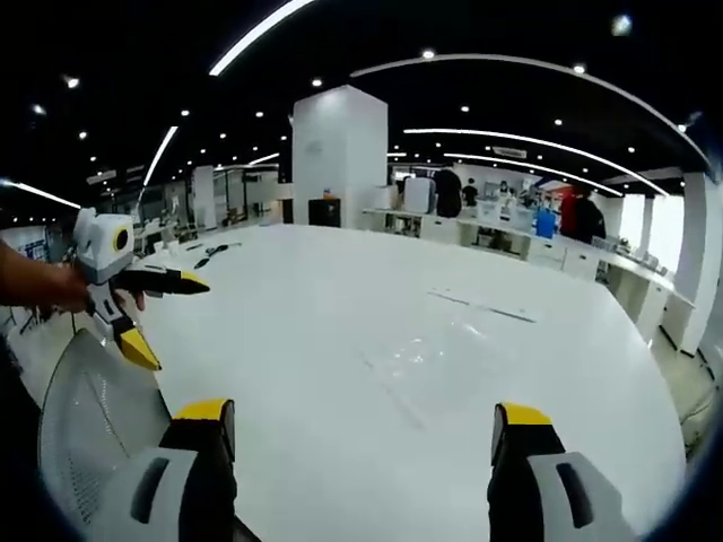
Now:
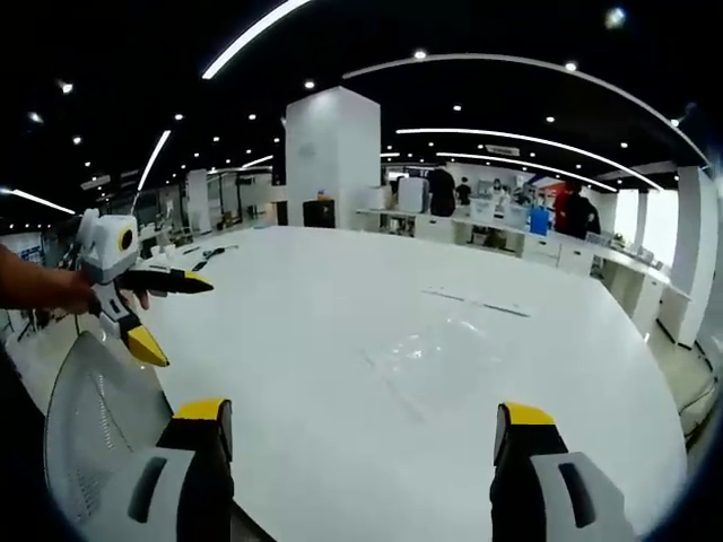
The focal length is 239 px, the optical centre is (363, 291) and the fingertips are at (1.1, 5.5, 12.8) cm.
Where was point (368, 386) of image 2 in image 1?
[368, 391]
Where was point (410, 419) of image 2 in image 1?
[409, 424]
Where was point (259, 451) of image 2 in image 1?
[258, 451]
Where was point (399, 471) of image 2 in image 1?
[395, 478]
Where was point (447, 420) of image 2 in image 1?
[447, 427]
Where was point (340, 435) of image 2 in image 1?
[338, 439]
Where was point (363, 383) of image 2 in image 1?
[362, 387]
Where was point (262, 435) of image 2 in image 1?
[261, 437]
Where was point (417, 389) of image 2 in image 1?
[418, 395]
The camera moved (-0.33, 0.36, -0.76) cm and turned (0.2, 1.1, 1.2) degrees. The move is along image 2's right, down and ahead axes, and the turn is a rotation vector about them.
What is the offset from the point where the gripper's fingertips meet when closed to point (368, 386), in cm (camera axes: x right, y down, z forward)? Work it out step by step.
In image 1: (368, 391)
Lens distortion: small
With the camera's turn undone = (368, 391) rotated by (-0.2, -1.1, -1.2) degrees = (366, 392)
Shift in y = 392 − 386 = 6 px, too small to triangulate
Depth ≈ 30.6 cm
Right of the camera ≈ 0.7 cm
Down from the camera ≈ 13.0 cm
From the fingertips = (right, down, depth) − fingertips = (0.7, 13.0, 30.6) − (1.1, 5.5, 12.8) = (-0.4, 7.5, 17.8) cm
Would closing now pinch that exact spot? no
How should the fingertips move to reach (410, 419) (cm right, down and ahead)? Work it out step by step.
In image 1: (409, 424)
Lens distortion: too large to triangulate
Depth ≈ 25.3 cm
Right of the camera ≈ 5.6 cm
Down from the camera ≈ 15.4 cm
From the fingertips = (right, down, depth) − fingertips = (5.6, 15.4, 25.3) − (1.1, 5.5, 12.8) = (4.5, 9.9, 12.5) cm
Would closing now pinch that exact spot? no
